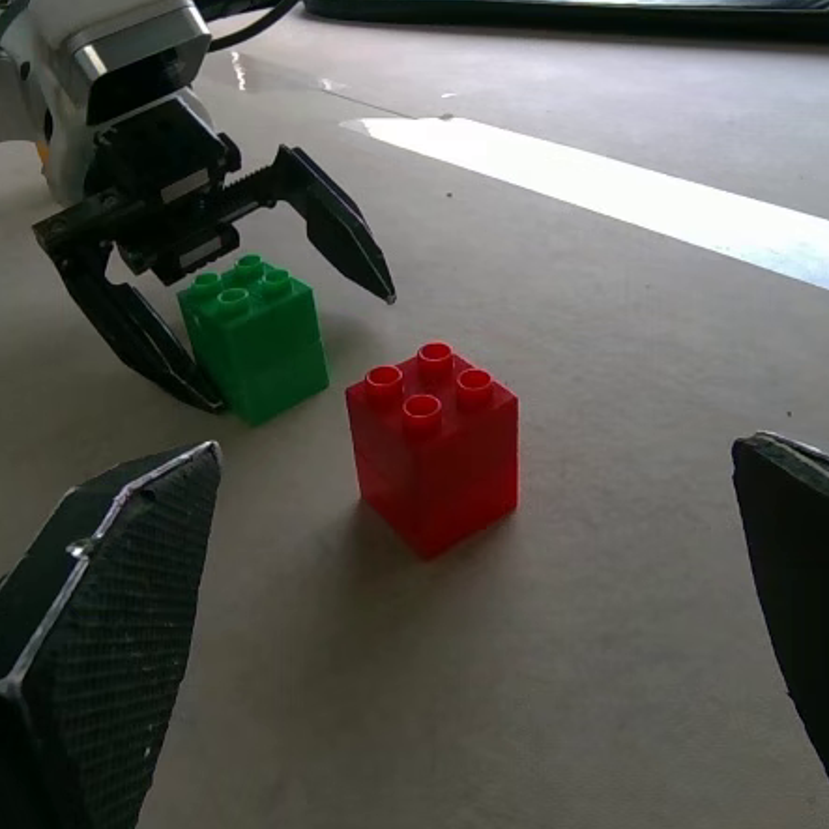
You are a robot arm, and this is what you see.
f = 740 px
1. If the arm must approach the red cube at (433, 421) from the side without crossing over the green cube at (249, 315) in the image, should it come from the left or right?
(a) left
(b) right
(b) right
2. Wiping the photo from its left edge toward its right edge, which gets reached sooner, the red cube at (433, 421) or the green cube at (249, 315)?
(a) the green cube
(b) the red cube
(a) the green cube
